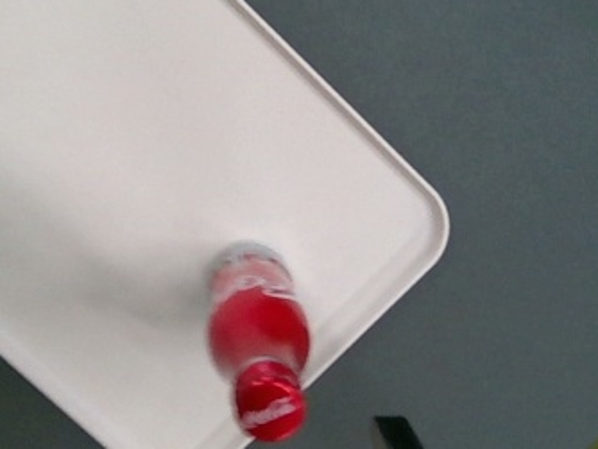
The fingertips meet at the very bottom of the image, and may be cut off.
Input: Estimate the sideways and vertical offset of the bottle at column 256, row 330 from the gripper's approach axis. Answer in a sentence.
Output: In the end effector's frame, pointing the fingers straight at the bottle at column 256, row 330 calls for a shift of 0.032 meters to the right and 0.025 meters down.
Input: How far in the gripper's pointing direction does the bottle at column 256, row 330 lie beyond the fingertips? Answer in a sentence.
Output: The axial distance from the jaws to the bottle at column 256, row 330 is 0.143 meters.
